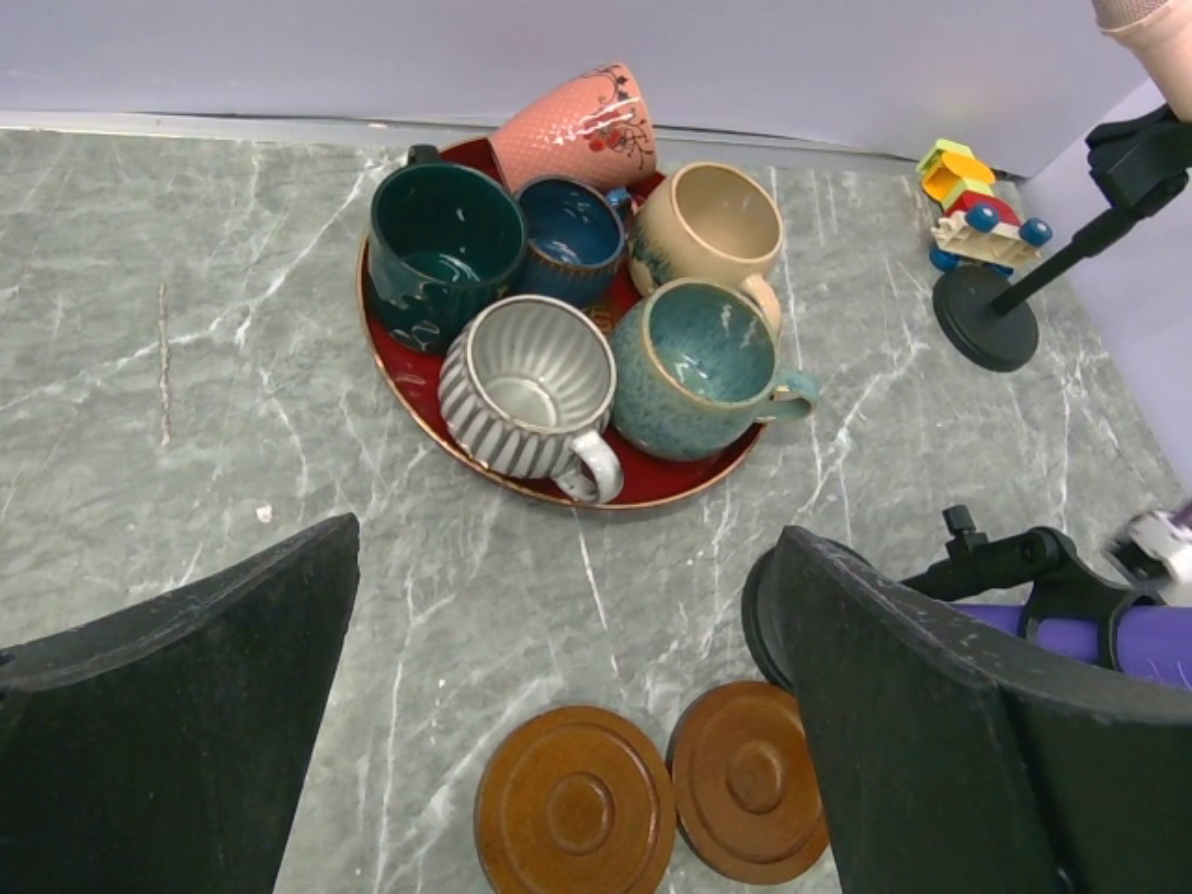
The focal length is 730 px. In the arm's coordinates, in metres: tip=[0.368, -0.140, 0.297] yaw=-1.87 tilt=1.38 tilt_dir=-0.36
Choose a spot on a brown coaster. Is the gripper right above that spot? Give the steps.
Brown coaster: at (572, 799)
Going straight down, the gripper lands at: (408, 720)
Error right in the picture ≈ 0.090 m
Error up in the picture ≈ -0.036 m
Picture right, in the arm's axes = (cos(yaw), sin(yaw)) = (cos(-1.87), sin(-1.87)) = (-0.295, -0.956)
Picture up, in the arm's axes = (-sin(yaw), cos(yaw)) = (0.956, -0.295)
Move = error right · picture right + error up · picture up = 0.090 · (-0.295, -0.956) + (-0.036) · (0.956, -0.295) = (-0.061, -0.075) m
New position = tip + move = (0.368, -0.140) + (-0.061, -0.075) = (0.307, -0.215) m
Length of the move = √((-0.061)² + (-0.075)²) = 0.097 m
Lined up (within 0.02 m)? 0.097 ≥ 0.02, so no
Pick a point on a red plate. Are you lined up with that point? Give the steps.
Red plate: at (656, 483)
Going straight down, the gripper lands at: (408, 720)
Error right in the picture ≈ 0.137 m
Error up in the picture ≈ 0.152 m
Picture right, in the arm's axes = (cos(yaw), sin(yaw)) = (cos(-1.87), sin(-1.87)) = (-0.295, -0.956)
Picture up, in the arm's axes = (-sin(yaw), cos(yaw)) = (0.956, -0.295)
Move = error right · picture right + error up · picture up = 0.137 · (-0.295, -0.956) + 0.152 · (0.956, -0.295) = (0.105, -0.176) m
New position = tip + move = (0.368, -0.140) + (0.105, -0.176) = (0.473, -0.316) m
Length of the move = √(0.105² + (-0.176)²) = 0.205 m
Lined up (within 0.02 m)? 0.205 ≥ 0.02, so no
